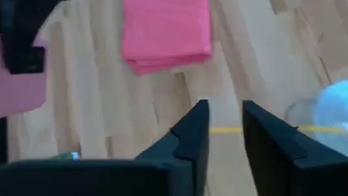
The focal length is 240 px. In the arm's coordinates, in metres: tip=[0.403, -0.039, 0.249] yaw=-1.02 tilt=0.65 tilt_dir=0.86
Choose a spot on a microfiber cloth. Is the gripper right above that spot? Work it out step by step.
Microfiber cloth: at (166, 18)
Going straight down, the gripper lands at: (252, 128)
Gap right in the image ≈ -0.128 m
Gap up in the image ≈ 0.174 m
Image right, in the arm's axes = (cos(yaw), sin(yaw)) = (cos(-1.02), sin(-1.02)) = (0.523, -0.852)
Image up, in the arm's axes = (-sin(yaw), cos(yaw)) = (0.852, 0.523)
Move = gap right × image right + gap up × image up = -0.128 × (0.523, -0.852) + 0.174 × (0.852, 0.523) = (0.081, 0.200) m
New position = tip + move = (0.403, -0.039) + (0.081, 0.200) = (0.484, 0.161) m
Distance to move = √(0.081² + 0.200²) = 0.216 m
Lined up (within 0.02 m)? 0.216 ≥ 0.02, so no
